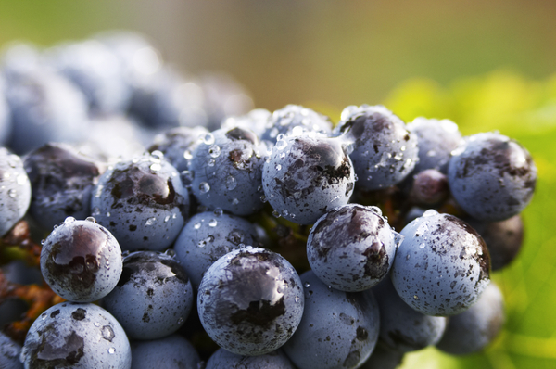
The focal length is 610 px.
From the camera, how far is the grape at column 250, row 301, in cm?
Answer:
7.8
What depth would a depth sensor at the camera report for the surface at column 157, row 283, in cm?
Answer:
8.3
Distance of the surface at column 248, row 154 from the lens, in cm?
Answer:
8.8
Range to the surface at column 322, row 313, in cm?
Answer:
8.4
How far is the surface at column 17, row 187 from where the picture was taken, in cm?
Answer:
8.7
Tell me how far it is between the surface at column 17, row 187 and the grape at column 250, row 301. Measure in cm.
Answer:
3.8
